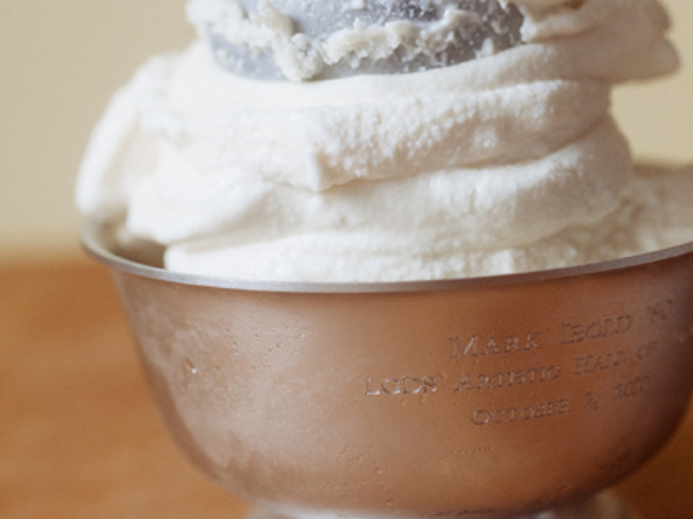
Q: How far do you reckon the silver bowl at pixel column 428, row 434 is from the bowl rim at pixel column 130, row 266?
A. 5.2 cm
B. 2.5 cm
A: A
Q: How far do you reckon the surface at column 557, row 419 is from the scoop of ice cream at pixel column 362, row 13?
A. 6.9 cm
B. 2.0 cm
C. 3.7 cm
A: A
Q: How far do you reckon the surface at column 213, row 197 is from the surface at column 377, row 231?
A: 2.6 cm
